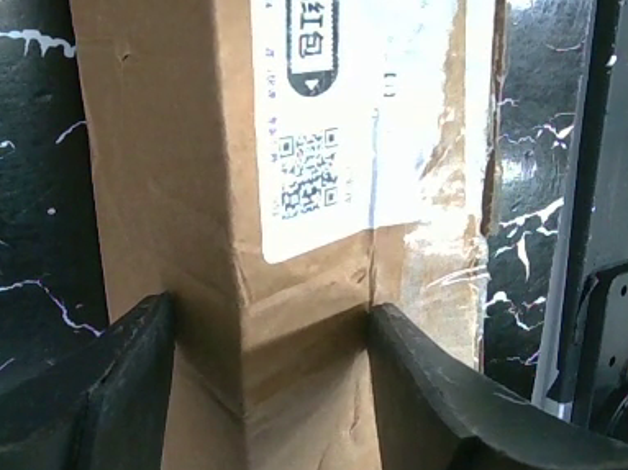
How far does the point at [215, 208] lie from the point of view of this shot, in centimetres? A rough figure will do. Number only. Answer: 11
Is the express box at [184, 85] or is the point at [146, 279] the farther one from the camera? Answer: point at [146, 279]
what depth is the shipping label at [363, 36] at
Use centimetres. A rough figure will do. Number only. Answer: 12
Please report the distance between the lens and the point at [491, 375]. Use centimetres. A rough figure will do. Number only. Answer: 30
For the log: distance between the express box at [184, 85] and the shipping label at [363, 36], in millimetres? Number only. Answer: 35
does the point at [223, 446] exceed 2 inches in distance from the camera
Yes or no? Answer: Yes.
